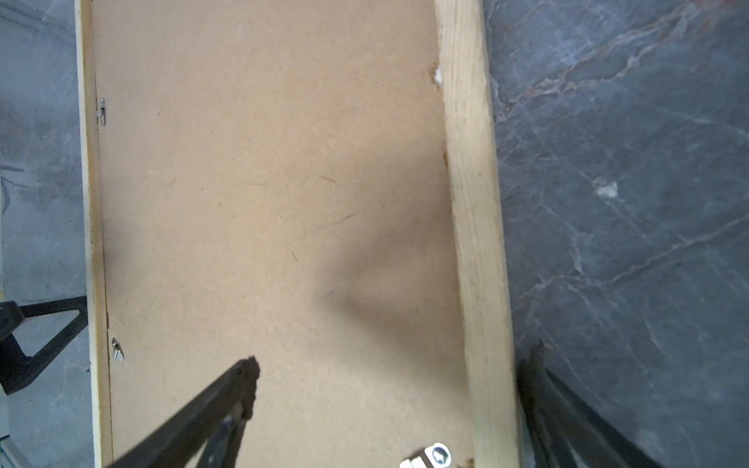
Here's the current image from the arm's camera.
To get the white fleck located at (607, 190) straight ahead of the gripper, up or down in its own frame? up
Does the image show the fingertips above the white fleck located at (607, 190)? no
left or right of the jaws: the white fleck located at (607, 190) right
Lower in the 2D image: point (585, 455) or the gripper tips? point (585, 455)
